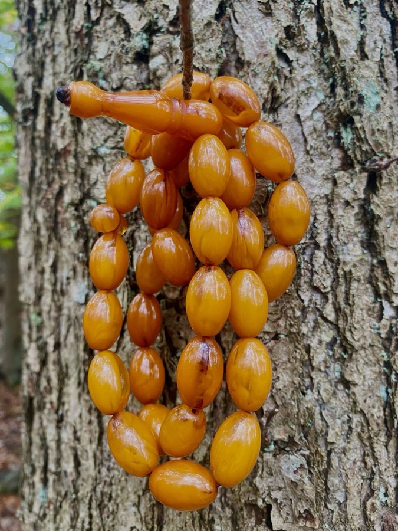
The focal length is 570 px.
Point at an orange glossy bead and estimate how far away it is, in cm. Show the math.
Position in the image: (235, 448)
Endpoints: (223, 486), (246, 413)
Apparent size = √((246 − 223)² + (486 − 413)²) = 77 px
Actual size ≈ 2.7 cm
Depth = focal length × actual size / apparent size = 570 × 2.7 / 77 = 20.0 cm
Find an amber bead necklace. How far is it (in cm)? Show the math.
Position in the image: (172, 261)
Endpoints: (181, 508), (196, 72)
Apparent size = √((196 − 181)² + (508 − 72)²) = 436 px
Actual size ≈ 16.1 cm
Depth = focal length × actual size / apparent size = 570 × 16.1 / 436 = 21.0 cm
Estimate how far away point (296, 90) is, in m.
0.24
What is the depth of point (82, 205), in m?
0.27
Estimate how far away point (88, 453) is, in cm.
26.4
